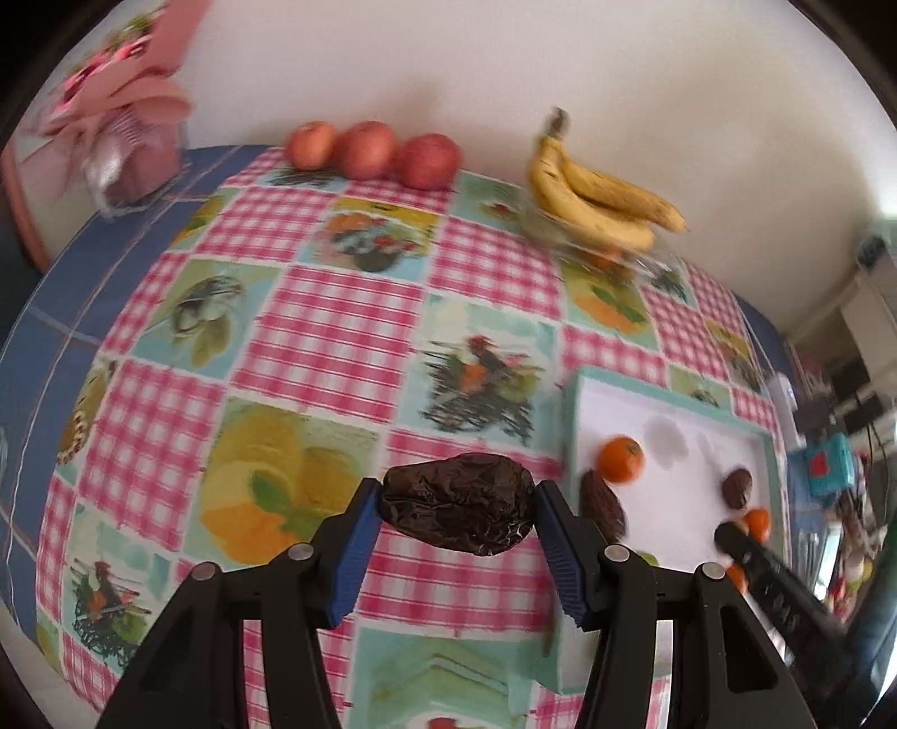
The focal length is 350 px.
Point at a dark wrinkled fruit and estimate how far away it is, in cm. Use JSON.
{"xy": [457, 512], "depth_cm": 11.2}
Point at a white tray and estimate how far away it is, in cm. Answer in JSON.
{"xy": [696, 443], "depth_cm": 27.5}
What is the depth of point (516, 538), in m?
0.114
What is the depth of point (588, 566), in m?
0.068
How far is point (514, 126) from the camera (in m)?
0.341
